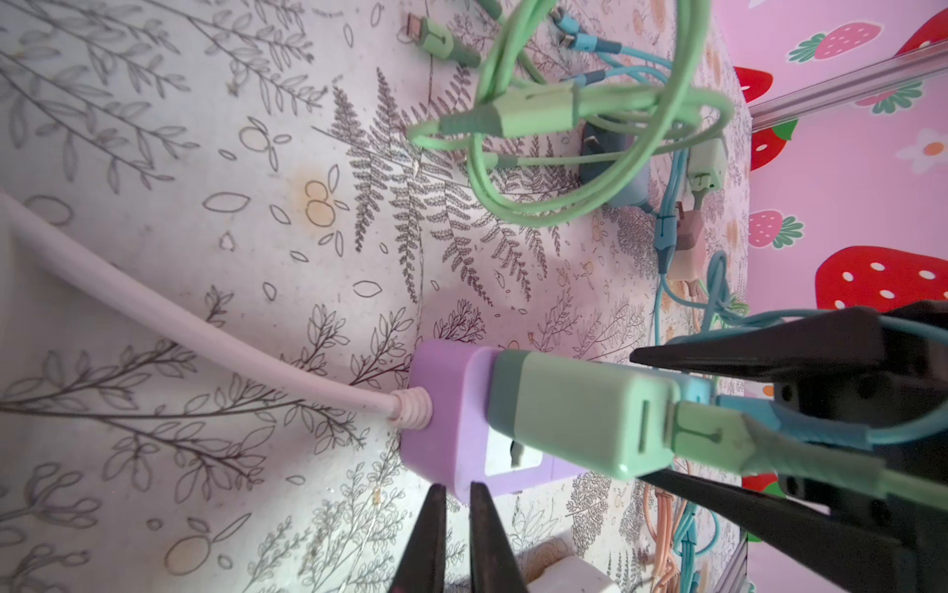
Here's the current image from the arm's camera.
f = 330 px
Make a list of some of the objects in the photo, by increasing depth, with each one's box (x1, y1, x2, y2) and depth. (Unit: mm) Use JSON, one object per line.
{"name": "white plastic object", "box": [0, 191, 431, 428], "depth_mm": 71}
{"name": "green cable", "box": [672, 402, 948, 510], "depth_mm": 83}
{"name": "purple power strip", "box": [400, 340, 585, 504], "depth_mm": 106}
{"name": "white plastic object", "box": [484, 428, 543, 476], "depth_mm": 118}
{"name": "green cable", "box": [486, 116, 704, 169], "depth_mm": 155}
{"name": "blue cable", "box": [564, 30, 672, 70], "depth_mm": 194}
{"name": "blue cable", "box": [653, 150, 689, 345], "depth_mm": 264}
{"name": "orange cable", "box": [643, 462, 692, 593], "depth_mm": 268}
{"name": "white plastic object", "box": [667, 229, 707, 282], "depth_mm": 288}
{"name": "blue cable", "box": [672, 502, 720, 593], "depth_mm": 327}

